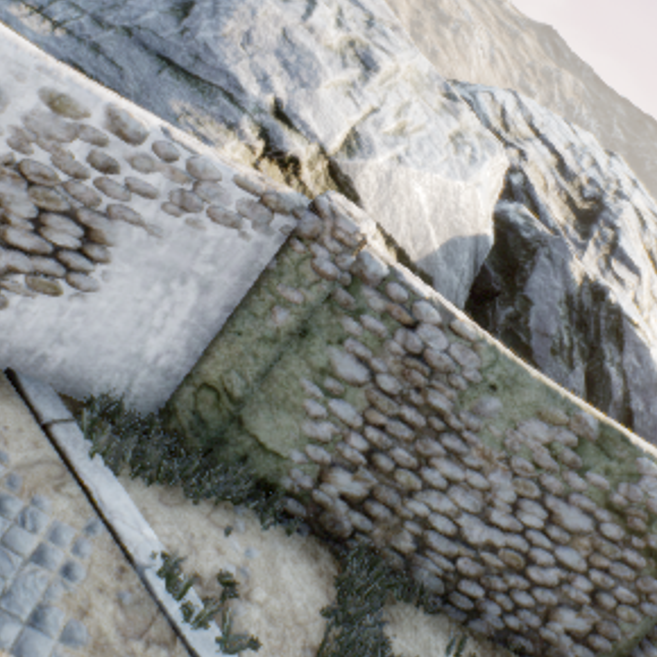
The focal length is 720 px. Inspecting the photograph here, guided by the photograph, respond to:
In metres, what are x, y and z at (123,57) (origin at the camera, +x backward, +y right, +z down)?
(-8.03, -2.29, -3.07)

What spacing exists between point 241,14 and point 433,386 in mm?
5310

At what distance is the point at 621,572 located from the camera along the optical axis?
29.5ft

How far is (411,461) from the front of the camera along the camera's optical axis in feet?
28.0

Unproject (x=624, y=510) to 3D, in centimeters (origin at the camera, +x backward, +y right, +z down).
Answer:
(-870, 348, 205)

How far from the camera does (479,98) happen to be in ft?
51.7

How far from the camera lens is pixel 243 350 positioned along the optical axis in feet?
26.5

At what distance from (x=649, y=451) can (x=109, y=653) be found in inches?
228

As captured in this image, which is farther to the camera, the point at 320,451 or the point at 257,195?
the point at 320,451

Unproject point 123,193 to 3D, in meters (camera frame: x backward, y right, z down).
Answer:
(-7.19, -1.95, -1.36)

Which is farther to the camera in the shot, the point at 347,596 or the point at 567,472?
the point at 567,472

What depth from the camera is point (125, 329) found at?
7957 mm

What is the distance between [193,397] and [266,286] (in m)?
1.46

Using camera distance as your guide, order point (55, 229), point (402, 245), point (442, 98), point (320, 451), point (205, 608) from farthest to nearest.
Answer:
1. point (442, 98)
2. point (402, 245)
3. point (320, 451)
4. point (55, 229)
5. point (205, 608)

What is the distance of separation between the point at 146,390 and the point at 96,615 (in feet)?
8.00

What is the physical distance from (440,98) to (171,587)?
8532 mm

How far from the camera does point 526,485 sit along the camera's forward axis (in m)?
8.63

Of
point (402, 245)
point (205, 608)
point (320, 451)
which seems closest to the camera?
point (205, 608)

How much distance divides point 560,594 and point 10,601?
6003 mm

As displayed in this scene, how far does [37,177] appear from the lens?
6.98 m

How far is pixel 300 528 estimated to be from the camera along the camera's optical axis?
8.87m

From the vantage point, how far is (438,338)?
799 cm
